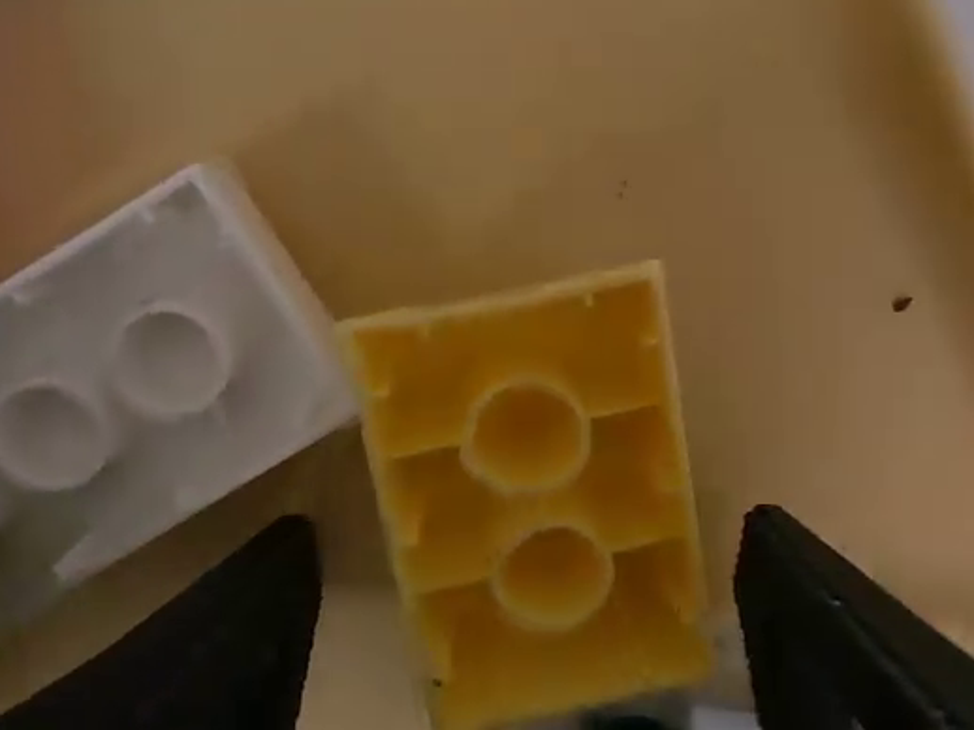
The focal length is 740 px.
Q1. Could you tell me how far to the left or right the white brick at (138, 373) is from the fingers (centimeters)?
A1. left 4.4 centimeters

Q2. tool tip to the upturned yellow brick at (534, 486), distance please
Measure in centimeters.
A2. approx. 2.0 centimeters

